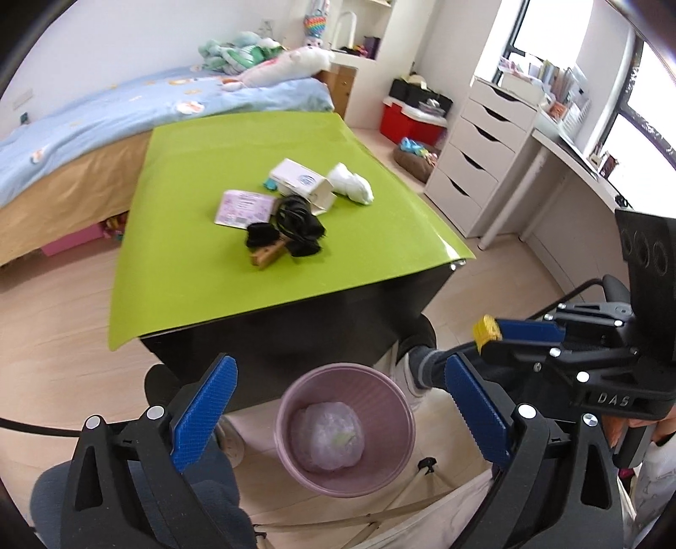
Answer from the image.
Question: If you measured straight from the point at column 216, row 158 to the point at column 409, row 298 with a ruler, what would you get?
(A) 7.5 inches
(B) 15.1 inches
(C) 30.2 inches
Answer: B

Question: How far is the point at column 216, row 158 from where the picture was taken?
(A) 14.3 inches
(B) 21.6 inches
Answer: A

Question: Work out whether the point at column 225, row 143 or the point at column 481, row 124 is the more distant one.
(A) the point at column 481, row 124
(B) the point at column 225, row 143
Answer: A

